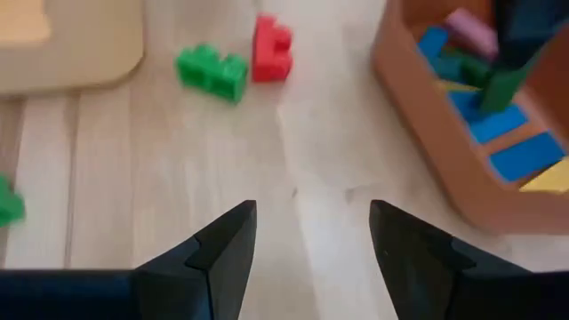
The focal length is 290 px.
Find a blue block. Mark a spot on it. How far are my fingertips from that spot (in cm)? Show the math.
Where the fingertips would meet: at (315, 210), depth ≈ 10.9 cm
Blue block: at (528, 156), depth ≈ 28.1 cm
Forward = object depth − fingertip depth = 28.1 − 10.9 = 17.2 cm
Right of the fingertips ≈ 22.7 cm
Down from the fingertips ≈ -2.3 cm
Distance = √(forward² + right² + down²) = √(17.2² + 22.7² + (-2.3)²) = 28.6 cm
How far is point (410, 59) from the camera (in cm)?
24.7
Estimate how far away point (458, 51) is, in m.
0.324
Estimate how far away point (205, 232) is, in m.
0.076
